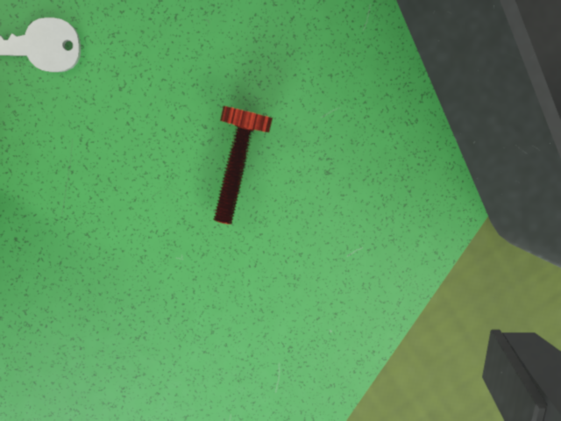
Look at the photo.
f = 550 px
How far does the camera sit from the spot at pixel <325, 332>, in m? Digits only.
0.237
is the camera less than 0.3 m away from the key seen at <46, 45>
Yes
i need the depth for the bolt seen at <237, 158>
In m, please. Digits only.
0.208
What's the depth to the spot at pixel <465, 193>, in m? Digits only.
0.231
